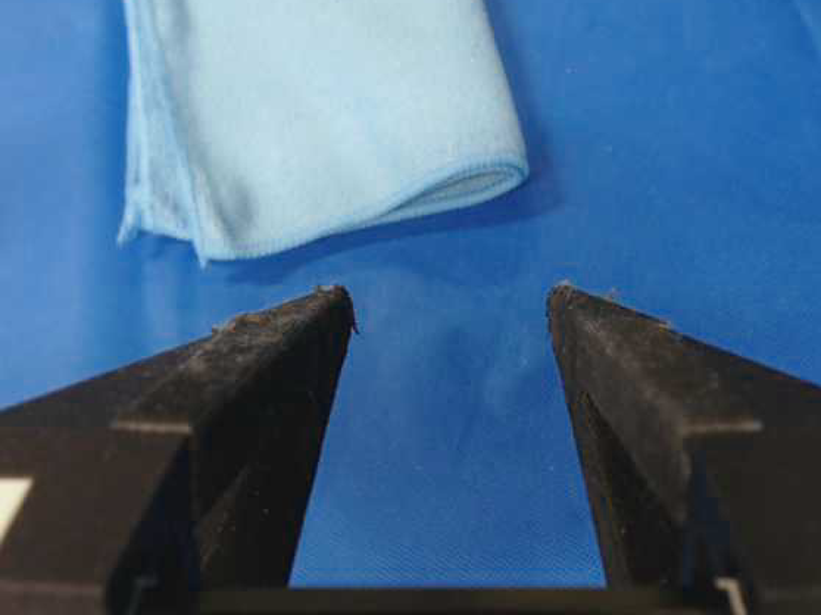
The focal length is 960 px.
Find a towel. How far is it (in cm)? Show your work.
Location: (318, 78)
Endpoints: (126, 113), (501, 59)
Span in the image = sqrt((501 - 126)^2 + (113 - 59)^2) = 379 px
True span: about 15.0 cm
Depth = focal length * true span / span in the image = 960 * 15.0 / 379 = 38.0 cm
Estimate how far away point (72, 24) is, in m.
0.414
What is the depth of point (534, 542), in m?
0.295
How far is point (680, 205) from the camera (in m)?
0.349
